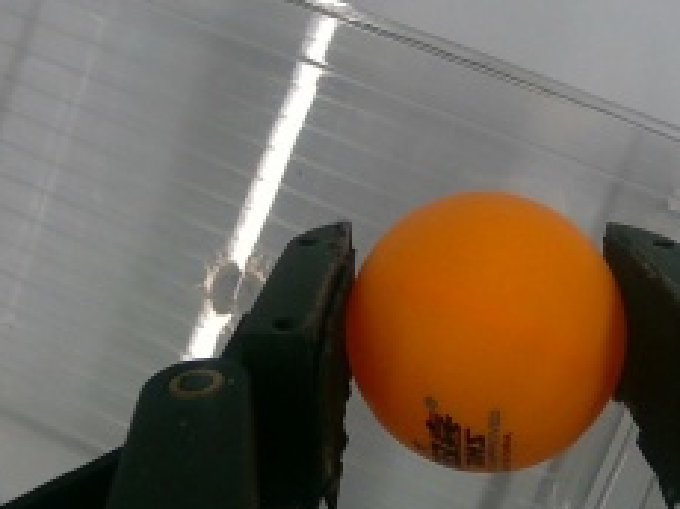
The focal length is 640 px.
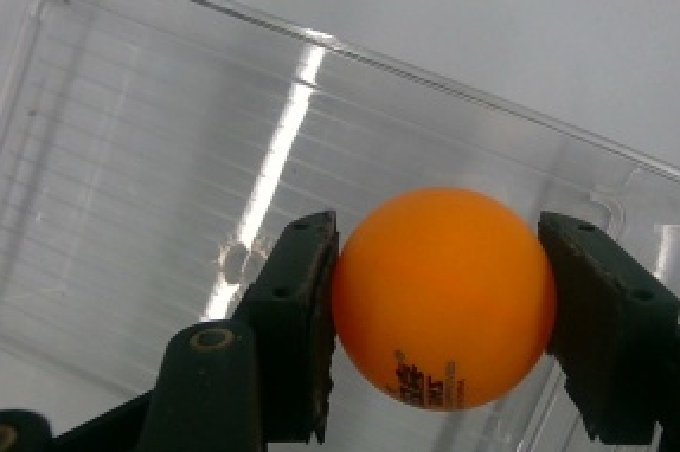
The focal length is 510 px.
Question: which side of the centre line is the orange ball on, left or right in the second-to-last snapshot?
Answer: right

